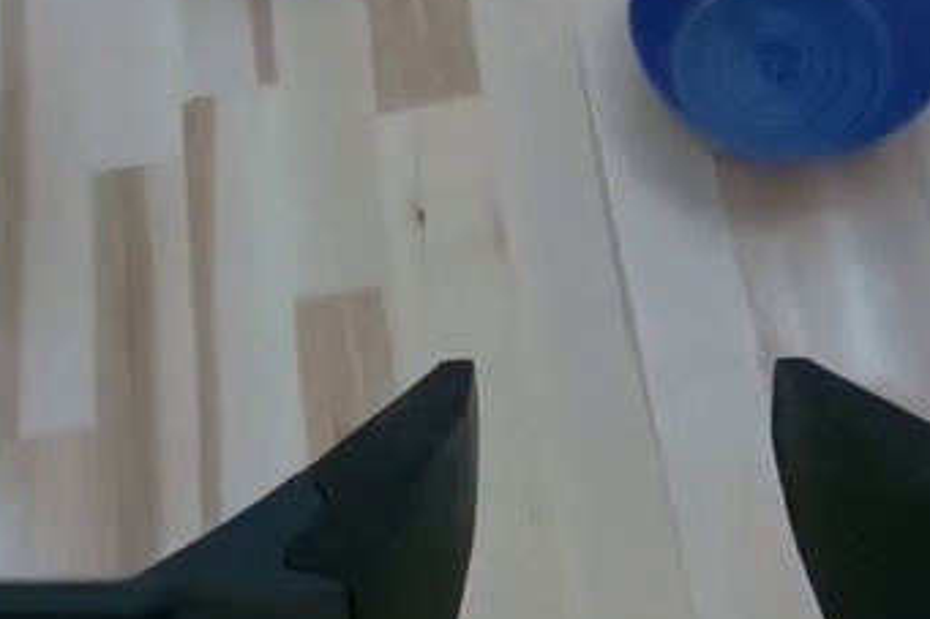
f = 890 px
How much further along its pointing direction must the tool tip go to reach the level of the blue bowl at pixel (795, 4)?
0.28 m
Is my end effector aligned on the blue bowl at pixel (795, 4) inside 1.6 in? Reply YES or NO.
NO
